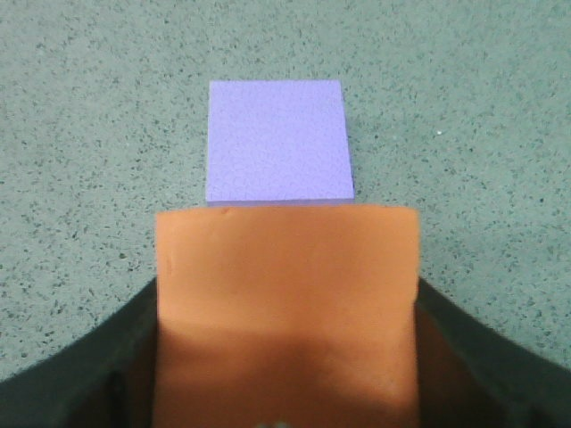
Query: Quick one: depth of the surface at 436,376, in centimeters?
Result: 8.3 cm
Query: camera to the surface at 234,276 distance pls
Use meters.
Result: 0.089 m
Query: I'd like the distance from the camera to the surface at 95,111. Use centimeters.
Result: 26.3 cm
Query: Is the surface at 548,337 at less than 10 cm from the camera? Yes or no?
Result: No
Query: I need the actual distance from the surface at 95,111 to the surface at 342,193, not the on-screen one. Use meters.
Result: 0.169 m
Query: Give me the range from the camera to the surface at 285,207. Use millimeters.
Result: 91 mm
